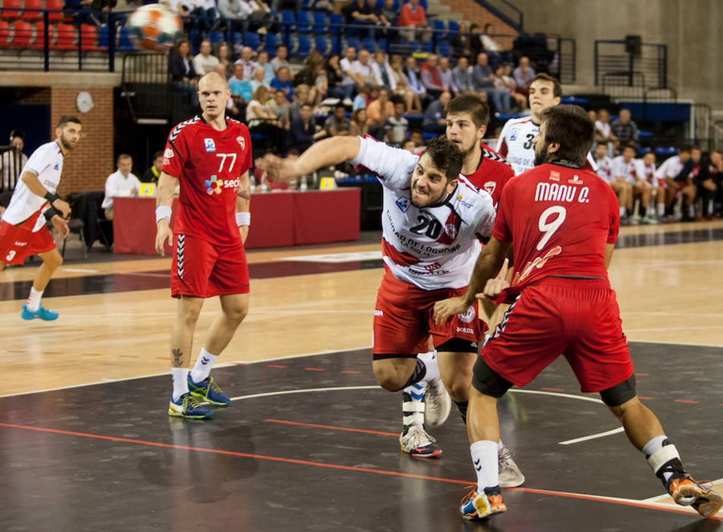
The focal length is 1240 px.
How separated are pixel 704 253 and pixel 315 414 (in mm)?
12901

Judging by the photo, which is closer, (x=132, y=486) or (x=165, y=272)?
(x=132, y=486)

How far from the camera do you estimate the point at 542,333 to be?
564 centimetres

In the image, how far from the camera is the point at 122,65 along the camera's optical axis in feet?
76.3

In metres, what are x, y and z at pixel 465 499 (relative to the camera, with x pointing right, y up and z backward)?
(0.49, -1.09, -5.77)

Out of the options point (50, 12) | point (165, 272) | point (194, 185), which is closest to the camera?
point (194, 185)

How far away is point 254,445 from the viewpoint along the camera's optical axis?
7.38m

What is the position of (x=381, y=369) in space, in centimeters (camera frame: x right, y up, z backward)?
(12, -59, -710)

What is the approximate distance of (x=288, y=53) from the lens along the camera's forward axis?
27188 mm

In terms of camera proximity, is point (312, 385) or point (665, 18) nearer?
point (312, 385)

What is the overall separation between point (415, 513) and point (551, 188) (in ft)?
5.44

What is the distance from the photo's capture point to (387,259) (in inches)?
283

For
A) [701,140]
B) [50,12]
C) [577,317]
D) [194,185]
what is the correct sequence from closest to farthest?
1. [577,317]
2. [194,185]
3. [50,12]
4. [701,140]

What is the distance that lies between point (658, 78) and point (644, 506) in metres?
29.8

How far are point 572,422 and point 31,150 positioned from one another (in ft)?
59.2

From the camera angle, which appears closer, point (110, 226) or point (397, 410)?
point (397, 410)

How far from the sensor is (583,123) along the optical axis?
5.77 meters

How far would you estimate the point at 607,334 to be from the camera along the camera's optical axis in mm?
5691

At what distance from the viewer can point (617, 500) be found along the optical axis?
19.8 ft

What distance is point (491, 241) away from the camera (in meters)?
5.92

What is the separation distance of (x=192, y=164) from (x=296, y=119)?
14.7 m

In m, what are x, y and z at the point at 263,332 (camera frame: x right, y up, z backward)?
(-0.95, -0.65, -12.05)

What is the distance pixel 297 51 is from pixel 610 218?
22179mm
